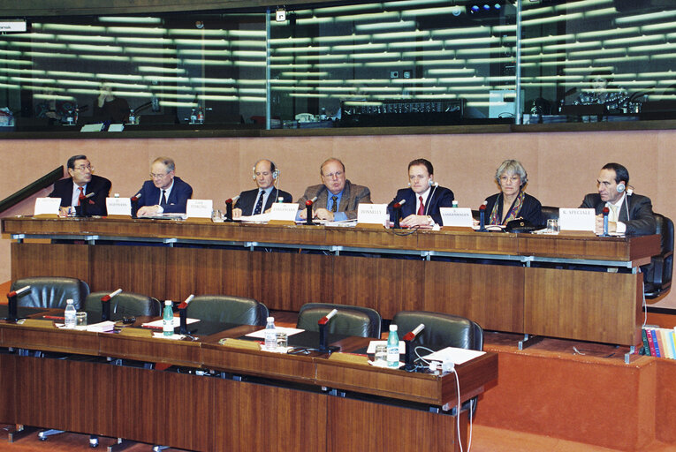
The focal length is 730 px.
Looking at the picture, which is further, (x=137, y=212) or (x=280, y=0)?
(x=280, y=0)

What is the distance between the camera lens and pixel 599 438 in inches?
140

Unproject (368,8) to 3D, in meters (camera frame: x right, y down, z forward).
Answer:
(0.29, -2.11, 7.08)

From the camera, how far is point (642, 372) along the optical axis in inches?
139

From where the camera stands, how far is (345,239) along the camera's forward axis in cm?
445

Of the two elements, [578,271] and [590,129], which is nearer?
[578,271]

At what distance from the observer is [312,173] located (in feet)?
23.1

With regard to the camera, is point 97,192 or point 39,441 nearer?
point 39,441

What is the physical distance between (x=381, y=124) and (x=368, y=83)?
474 mm

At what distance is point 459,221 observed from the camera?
13.9 ft

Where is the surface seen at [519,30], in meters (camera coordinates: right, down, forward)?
(1.54, -1.67, 6.21)

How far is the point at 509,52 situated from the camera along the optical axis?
20.5ft

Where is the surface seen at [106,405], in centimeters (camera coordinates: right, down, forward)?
(-105, 82, 332)

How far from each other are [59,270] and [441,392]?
3.63 m

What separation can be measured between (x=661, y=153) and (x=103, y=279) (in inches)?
166

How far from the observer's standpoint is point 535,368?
3.74 m

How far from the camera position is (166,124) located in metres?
7.56

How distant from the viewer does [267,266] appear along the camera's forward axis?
4.67 m

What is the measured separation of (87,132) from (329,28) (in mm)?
2809

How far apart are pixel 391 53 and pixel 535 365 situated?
13.1ft

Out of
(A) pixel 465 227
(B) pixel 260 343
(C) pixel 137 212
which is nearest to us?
(B) pixel 260 343

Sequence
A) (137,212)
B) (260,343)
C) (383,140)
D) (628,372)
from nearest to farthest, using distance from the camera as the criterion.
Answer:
(260,343) < (628,372) < (137,212) < (383,140)

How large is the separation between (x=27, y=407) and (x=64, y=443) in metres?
0.25
